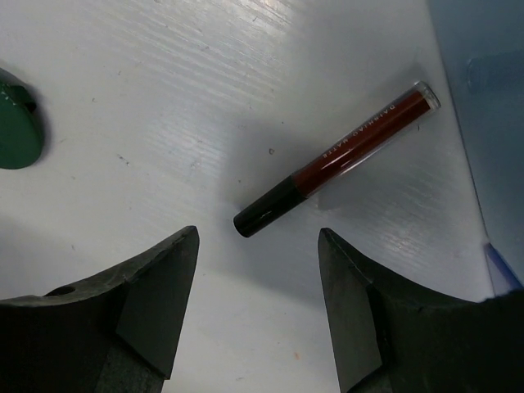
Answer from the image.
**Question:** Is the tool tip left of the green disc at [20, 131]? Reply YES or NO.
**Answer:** NO

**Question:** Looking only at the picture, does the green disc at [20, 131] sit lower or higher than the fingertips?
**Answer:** higher

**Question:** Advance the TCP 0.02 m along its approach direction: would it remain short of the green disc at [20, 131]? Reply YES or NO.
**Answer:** YES

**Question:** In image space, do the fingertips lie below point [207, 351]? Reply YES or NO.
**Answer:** NO

